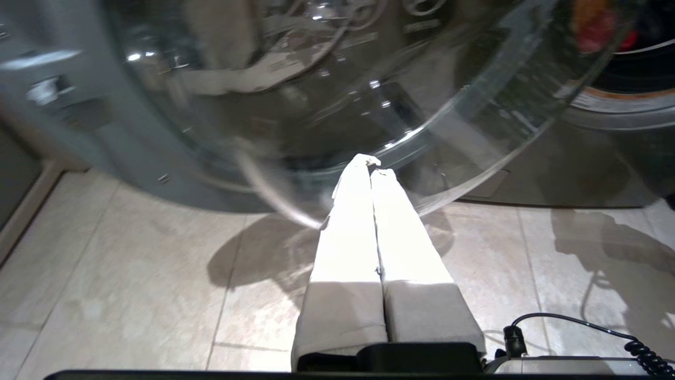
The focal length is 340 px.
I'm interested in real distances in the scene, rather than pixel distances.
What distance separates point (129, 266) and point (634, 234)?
1.180 m

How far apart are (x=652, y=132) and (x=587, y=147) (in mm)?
98

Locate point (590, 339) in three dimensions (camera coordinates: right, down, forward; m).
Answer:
(0.515, 0.299, 0.695)

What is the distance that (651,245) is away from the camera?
81.9cm

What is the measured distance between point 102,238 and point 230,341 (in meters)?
0.386

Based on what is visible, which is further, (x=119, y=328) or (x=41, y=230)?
(x=41, y=230)

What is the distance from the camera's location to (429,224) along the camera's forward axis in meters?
0.827

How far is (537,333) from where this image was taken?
698mm

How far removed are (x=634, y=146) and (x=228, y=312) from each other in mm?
860

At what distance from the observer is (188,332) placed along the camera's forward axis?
0.670 metres

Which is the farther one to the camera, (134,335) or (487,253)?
(487,253)

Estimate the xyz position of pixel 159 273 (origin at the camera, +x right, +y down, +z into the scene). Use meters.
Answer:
(-0.383, 0.170, 0.732)

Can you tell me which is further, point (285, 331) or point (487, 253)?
point (487, 253)

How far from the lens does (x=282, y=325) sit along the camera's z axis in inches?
26.98

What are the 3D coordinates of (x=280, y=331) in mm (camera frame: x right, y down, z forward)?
(-115, 273, 680)

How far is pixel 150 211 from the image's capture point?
2.658 ft

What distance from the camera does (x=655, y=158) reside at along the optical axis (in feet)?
2.243

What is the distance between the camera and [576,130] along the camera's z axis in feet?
2.061

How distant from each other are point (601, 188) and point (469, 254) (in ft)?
1.101

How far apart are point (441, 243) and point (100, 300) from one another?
740 millimetres

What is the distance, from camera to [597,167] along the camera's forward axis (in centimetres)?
71.2
